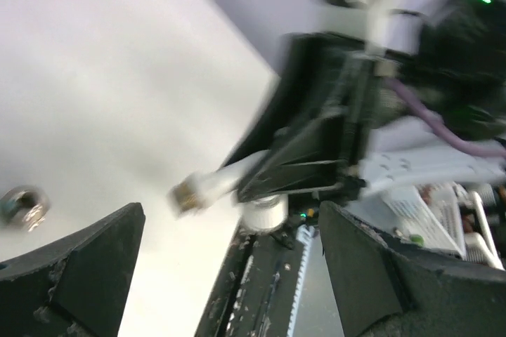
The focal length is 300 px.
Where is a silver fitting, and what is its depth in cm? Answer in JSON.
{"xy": [24, 203], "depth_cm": 26.4}
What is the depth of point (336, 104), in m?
0.20
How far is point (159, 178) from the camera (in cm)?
41.4
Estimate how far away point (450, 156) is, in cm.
43.7
